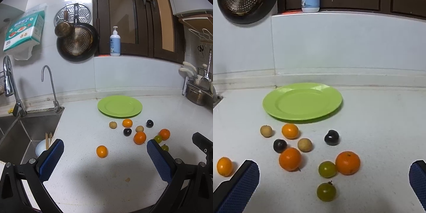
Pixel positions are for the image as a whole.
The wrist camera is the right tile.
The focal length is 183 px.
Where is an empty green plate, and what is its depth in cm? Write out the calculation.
Pixel: (303, 101)
Opposite edges: (262, 107), (343, 98)
Span in the image = √((343 - 262)² + (107 - 98)²) = 81 px
Actual span ≈ 21.4 cm
Distance = focal length · actual span / span in the image = 183 · 21.4 / 81 = 48.3 cm
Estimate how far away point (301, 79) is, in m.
0.602
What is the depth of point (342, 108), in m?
0.483
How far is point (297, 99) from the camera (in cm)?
51.4
